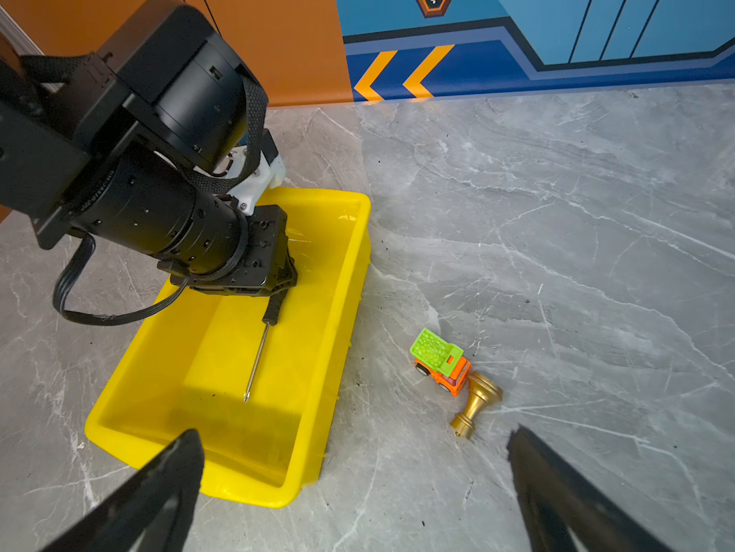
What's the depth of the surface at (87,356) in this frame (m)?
approx. 0.351 m

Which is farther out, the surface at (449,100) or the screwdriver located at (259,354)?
the surface at (449,100)

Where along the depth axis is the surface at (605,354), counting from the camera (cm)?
approx. 26.8 cm

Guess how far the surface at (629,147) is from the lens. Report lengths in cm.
approx. 37.1 cm

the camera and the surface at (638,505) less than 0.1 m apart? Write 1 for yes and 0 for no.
0

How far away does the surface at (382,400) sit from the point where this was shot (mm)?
approx. 277 mm

